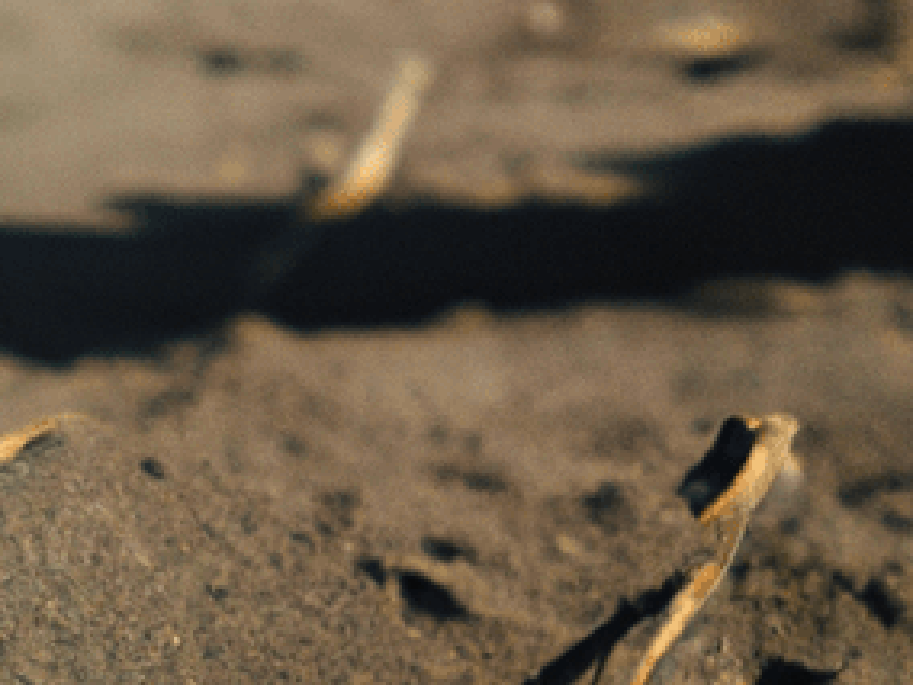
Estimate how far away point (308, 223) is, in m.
0.570
